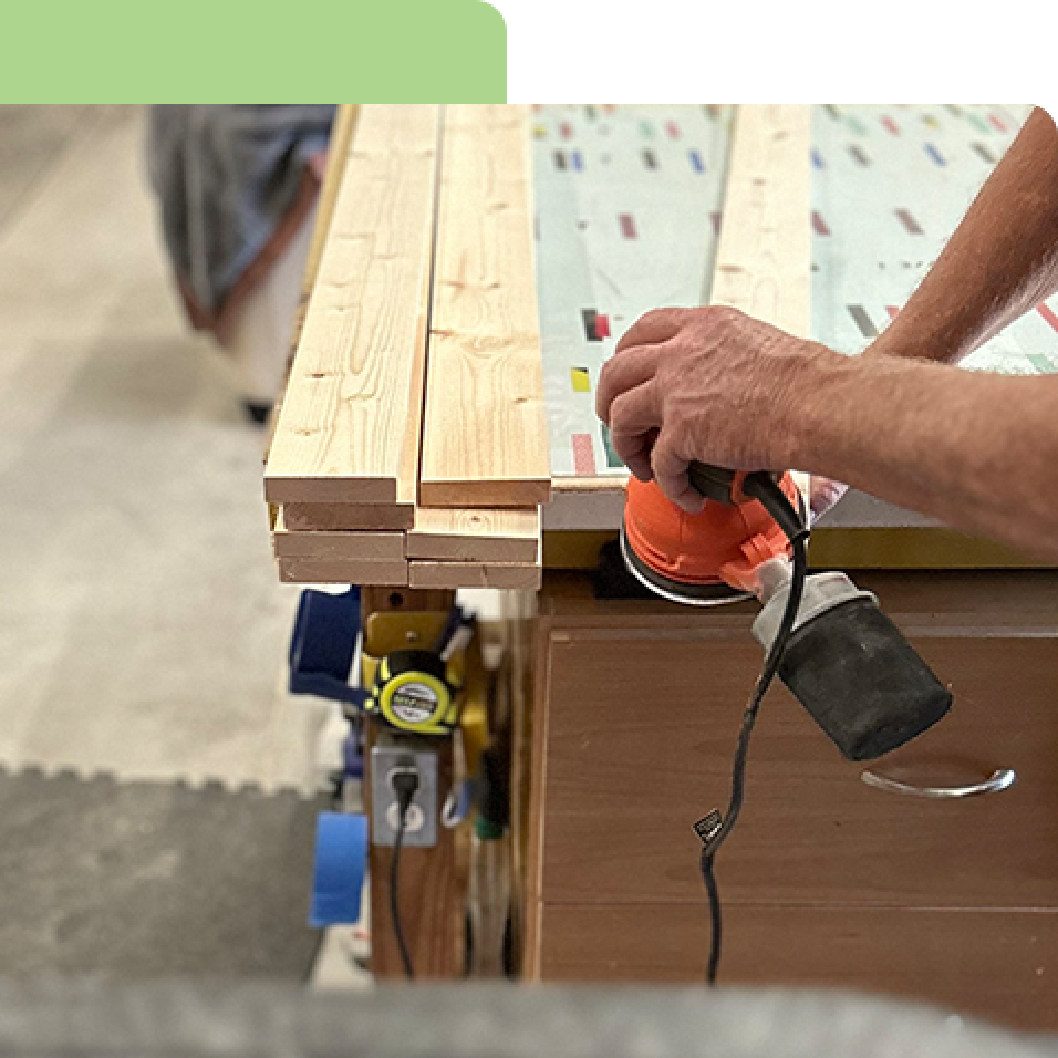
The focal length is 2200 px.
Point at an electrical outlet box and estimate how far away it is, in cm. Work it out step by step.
Location: (388, 795)
Edge pixels: (399, 742), (406, 844)
Apparent span = √((406 − 399)² + (844 − 742)²) = 102 px
Real span ≈ 9.2 cm
Depth = focal length × real span ÷ apparent span = 2200 × 9.2 ÷ 102 = 198.4 cm
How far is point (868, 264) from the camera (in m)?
1.917
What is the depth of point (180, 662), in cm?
317.3
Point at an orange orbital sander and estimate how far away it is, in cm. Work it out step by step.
Location: (786, 623)
Edge pixels: (693, 463), (853, 755)
Apparent span = √((853 − 693)² + (755 − 463)²) = 333 px
Real span ≈ 22.8 cm
Depth = focal length × real span ÷ apparent span = 2200 × 22.8 ÷ 333 = 150.6 cm
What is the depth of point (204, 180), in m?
3.650
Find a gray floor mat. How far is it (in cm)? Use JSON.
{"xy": [69, 890], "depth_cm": 267.1}
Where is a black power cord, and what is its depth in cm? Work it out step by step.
Location: (758, 693)
Edge pixels: (704, 977), (789, 499)
Apparent span = √((789 − 704)² + (977 − 499)²) = 485 px
Real span ≈ 32.9 cm
Depth = focal length × real span ÷ apparent span = 2200 × 32.9 ÷ 485 = 149.2 cm
